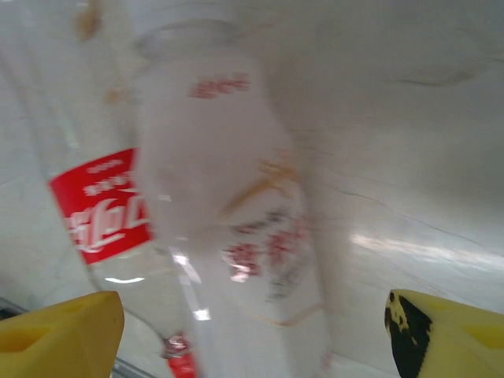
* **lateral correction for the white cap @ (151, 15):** left
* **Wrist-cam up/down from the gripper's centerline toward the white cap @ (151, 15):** up
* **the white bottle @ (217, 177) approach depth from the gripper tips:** 3 cm
